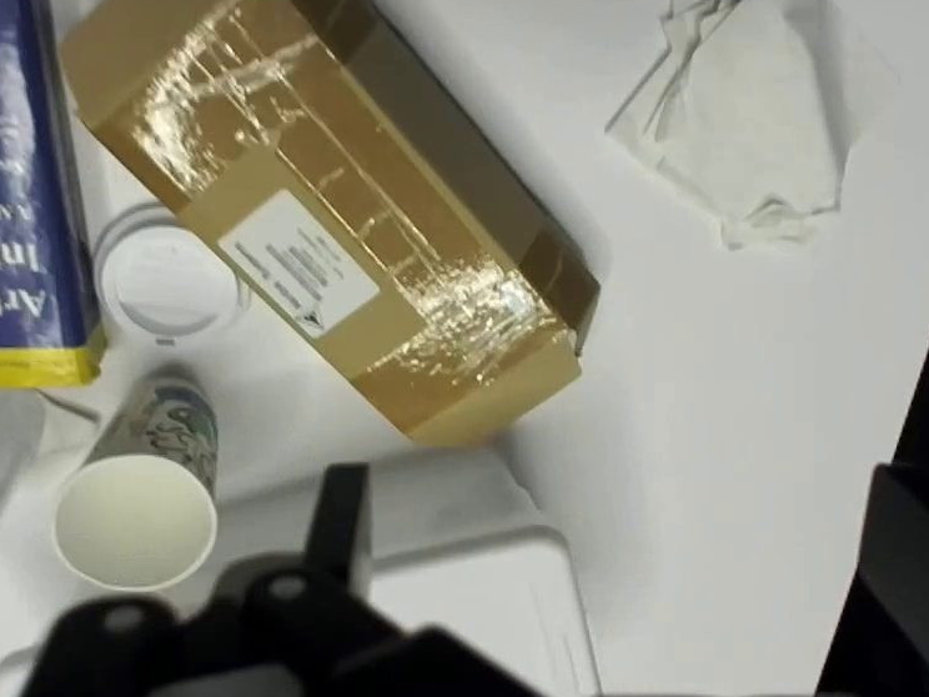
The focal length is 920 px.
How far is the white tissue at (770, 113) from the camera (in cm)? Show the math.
Physical size ≈ 14.2 cm
Endpoints: (667, 14), (842, 182)
Size in pixels = √((842 − 667)² + (182 − 14)²) = 243 px
Distance = focal length × physical size ÷ size in pixels = 920 × 14.2 ÷ 243 = 53.8 cm
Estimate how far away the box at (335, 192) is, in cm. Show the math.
Physical size ≈ 14.2 cm
Endpoints: (247, 280), (441, 87)
Size in pixels = √((441 − 247)² + (280 − 87)²) = 274 px
Distance = focal length × physical size ÷ size in pixels = 920 × 14.2 ÷ 274 = 47.7 cm
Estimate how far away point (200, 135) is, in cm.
44.7
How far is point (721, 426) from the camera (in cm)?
62.3
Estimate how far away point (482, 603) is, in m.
0.51
